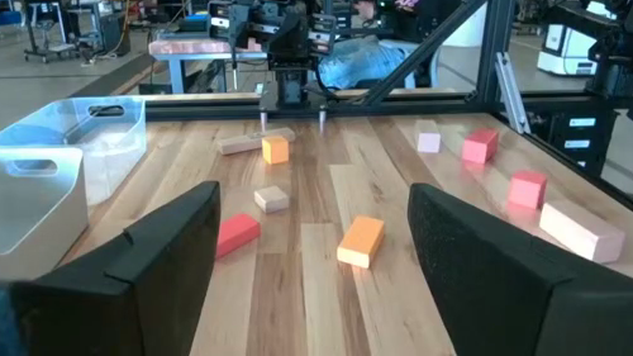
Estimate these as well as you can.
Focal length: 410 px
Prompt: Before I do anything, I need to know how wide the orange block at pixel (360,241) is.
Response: I'd estimate 3.3 cm.

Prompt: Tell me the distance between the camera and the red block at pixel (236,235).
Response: About 39.5 cm from the camera.

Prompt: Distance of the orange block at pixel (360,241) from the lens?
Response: The camera is 37.8 cm from the orange block at pixel (360,241).

